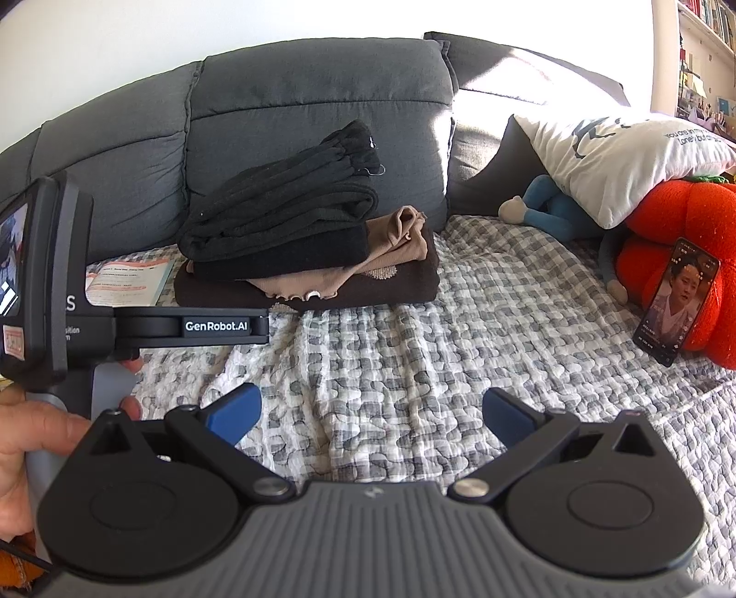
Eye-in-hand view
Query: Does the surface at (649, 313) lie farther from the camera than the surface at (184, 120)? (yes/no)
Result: no
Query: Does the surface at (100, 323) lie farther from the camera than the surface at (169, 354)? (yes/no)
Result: no
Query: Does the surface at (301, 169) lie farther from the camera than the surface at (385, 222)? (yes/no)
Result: no
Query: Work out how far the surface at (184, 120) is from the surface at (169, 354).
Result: 0.562 metres
